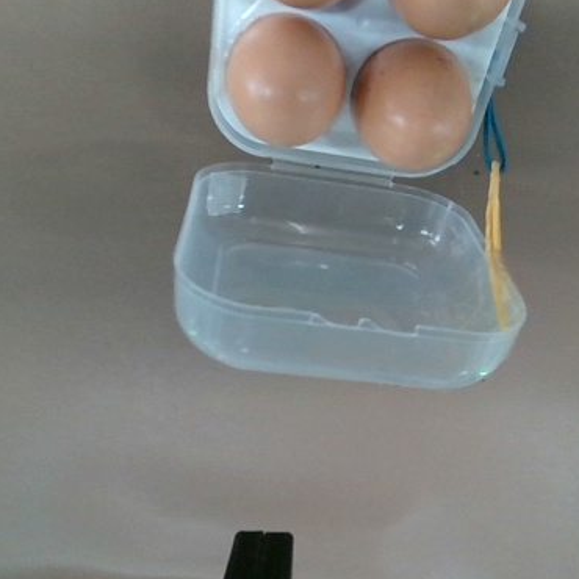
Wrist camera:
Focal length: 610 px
<question>What gripper opening do I need for the egg?</question>
<answer>approximately 0.042 metres</answer>
<question>Tell me how far into the scene the egg sits, measured from the camera.</question>
<answer>approximately 0.200 metres</answer>
